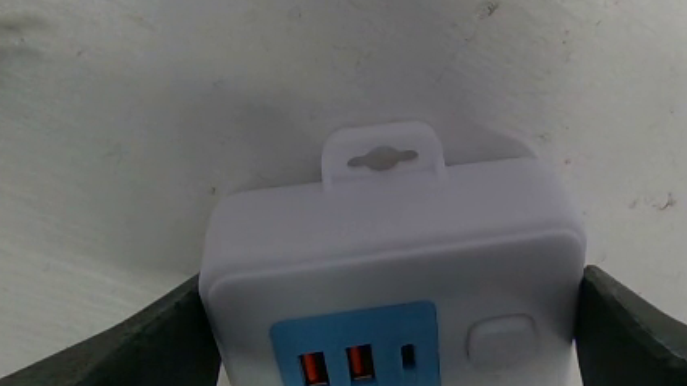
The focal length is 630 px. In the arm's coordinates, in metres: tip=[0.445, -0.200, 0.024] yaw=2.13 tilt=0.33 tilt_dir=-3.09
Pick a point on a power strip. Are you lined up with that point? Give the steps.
Power strip: at (390, 301)
Going straight down, the gripper lands at: (404, 277)
Gap right in the picture ≈ -0.006 m
Gap up in the picture ≈ 0.012 m (measured parallel to the ground, though from here the point appears below the landing spot)
Picture right, in the arm's axes = (cos(yaw), sin(yaw)) = (cos(2.13), sin(2.13)) = (-0.531, 0.848)
Picture up, in the arm's axes = (-sin(yaw), cos(yaw)) = (-0.848, -0.531)
Move = gap right * picture right + gap up * picture up = -0.006 * (-0.531, 0.848) + 0.012 * (-0.848, -0.531) = (-0.007, -0.011) m
Target = tip + move = (0.445, -0.200) + (-0.007, -0.011) = (0.438, -0.211) m
Length of the move = sqrt((-0.007)^2 + (-0.011)^2) = 0.013 m
Lined up (within 0.02 m)? 0.013 < 0.02, so yes
